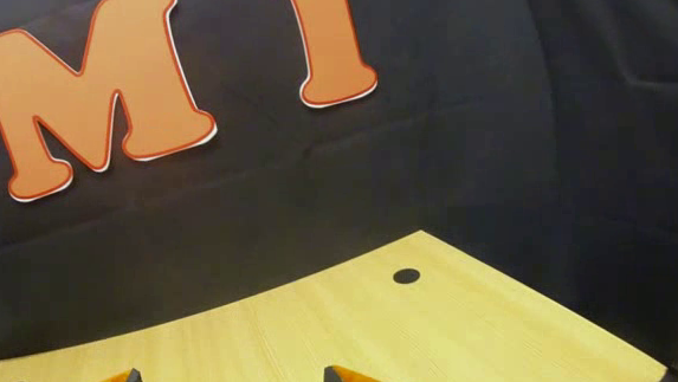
> Which one's further back, the table at pixel column 469, row 340 or pixel column 304, row 195?
My answer is pixel column 304, row 195.
> whats closer to the camera pixel column 172, row 11 or pixel column 286, row 309
Pixel column 172, row 11 is the nearer one.
> how far away is pixel column 522, row 123 from the camera in this shot
Close to 756 millimeters.
